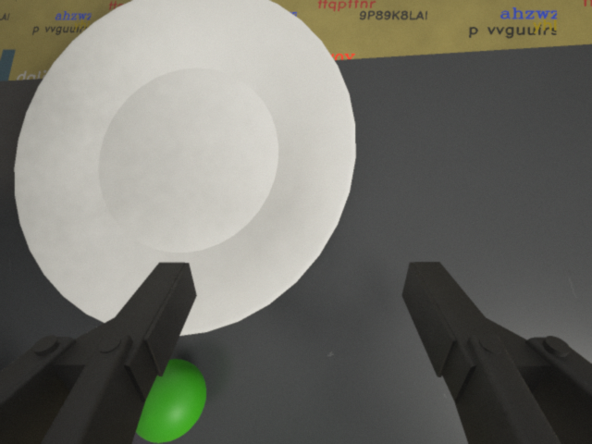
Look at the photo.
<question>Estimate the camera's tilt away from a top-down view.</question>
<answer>10°</answer>
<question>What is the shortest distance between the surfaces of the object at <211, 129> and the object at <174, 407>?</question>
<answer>14 millimetres</answer>
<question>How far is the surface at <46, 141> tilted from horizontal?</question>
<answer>19°</answer>
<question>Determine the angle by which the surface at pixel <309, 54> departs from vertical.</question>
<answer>71°</answer>
